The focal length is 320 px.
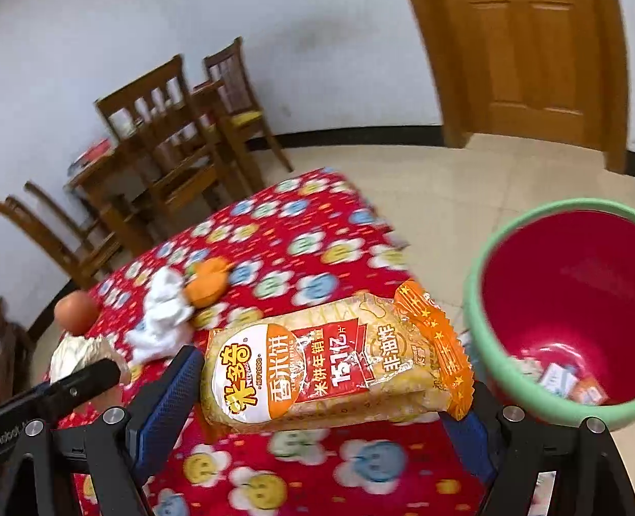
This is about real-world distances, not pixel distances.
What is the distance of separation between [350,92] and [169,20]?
1881mm

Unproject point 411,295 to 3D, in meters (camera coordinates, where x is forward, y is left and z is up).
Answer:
(0.104, -0.032, -0.013)

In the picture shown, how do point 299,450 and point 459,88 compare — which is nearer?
point 299,450

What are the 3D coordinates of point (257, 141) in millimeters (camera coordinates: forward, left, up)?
(2463, 495, 964)

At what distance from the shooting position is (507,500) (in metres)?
0.040

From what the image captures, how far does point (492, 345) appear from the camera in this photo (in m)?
0.203

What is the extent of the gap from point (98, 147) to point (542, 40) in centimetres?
221.4

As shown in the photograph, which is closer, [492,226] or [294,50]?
[492,226]

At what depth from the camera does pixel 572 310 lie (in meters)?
0.329

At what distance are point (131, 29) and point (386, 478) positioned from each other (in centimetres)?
308.3

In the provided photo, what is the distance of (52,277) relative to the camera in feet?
6.085

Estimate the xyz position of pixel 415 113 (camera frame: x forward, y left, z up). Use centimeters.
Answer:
(152.9, -53.1, 78.4)

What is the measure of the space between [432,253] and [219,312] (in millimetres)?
886

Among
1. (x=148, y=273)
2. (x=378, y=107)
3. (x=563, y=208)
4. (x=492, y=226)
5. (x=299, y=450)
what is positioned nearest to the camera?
(x=299, y=450)

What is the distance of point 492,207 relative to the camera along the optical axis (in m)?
1.088

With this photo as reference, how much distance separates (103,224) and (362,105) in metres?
1.826

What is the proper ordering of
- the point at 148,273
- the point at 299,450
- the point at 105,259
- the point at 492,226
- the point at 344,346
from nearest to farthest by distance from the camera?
1. the point at 344,346
2. the point at 299,450
3. the point at 148,273
4. the point at 492,226
5. the point at 105,259

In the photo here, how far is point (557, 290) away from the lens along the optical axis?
0.327 m

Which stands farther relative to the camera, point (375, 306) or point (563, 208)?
point (563, 208)

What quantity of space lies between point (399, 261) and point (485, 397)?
0.202 metres

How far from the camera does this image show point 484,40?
112.9cm

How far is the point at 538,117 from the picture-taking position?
3.983ft

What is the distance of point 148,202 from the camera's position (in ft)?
4.203
